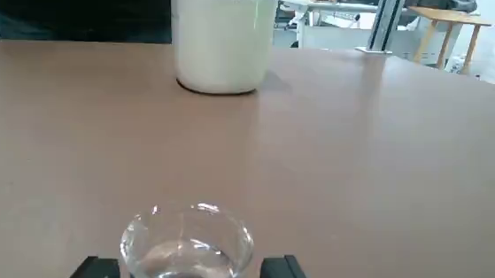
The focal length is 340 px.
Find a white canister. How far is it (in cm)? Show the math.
Location: (222, 14)
Edges: (173, 34), (272, 34)
Size in pixels = 272 - 173 = 99 px
Physical size ≈ 12.7 cm
Distance = focal length * physical size / size in pixels = 340 * 12.7 / 99 = 43.6 cm
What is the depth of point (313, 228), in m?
0.23
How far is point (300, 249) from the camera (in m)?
0.21
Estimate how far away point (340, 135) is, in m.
0.37
